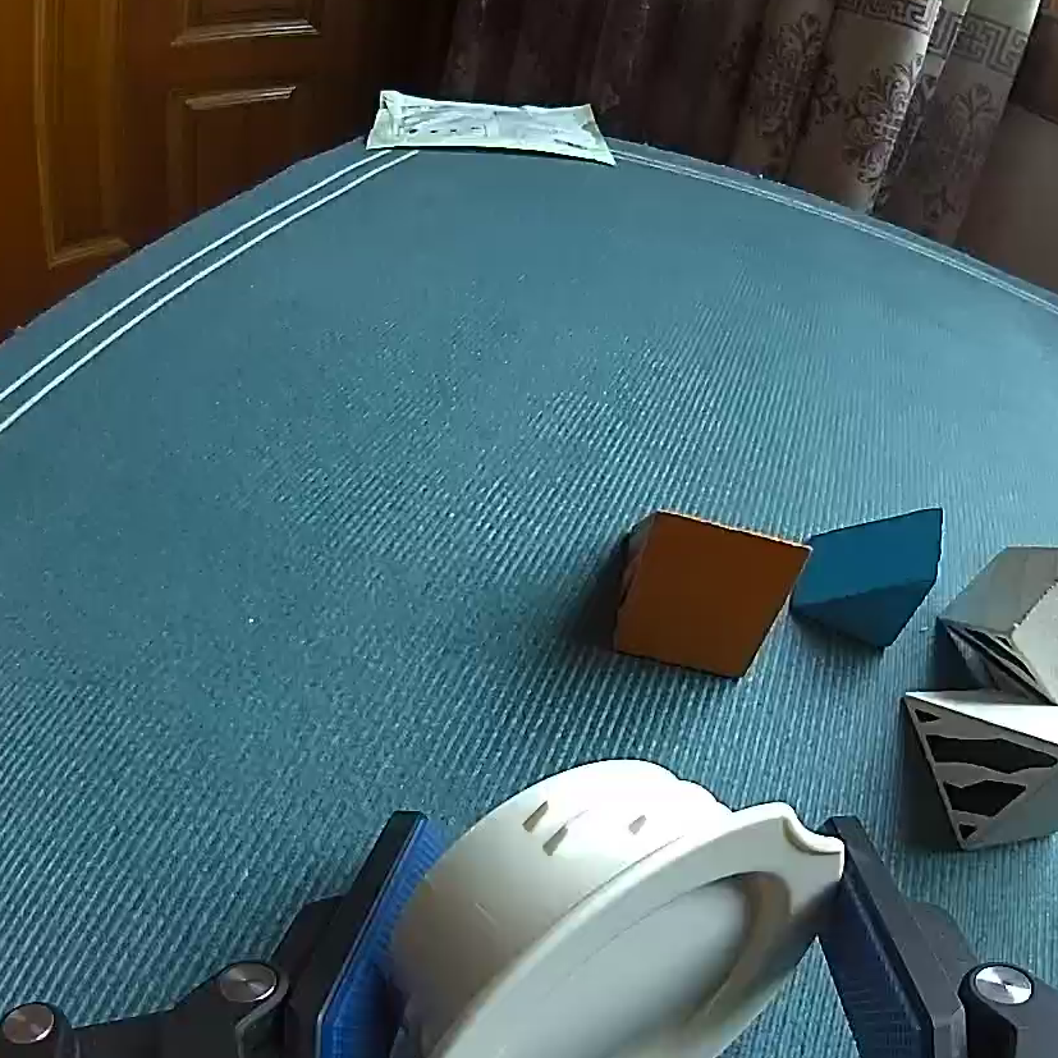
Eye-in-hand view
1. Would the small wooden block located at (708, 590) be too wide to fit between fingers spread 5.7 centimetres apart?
Nope
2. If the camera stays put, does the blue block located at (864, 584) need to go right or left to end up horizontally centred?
Left
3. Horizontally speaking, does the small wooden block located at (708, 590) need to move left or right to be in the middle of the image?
Left
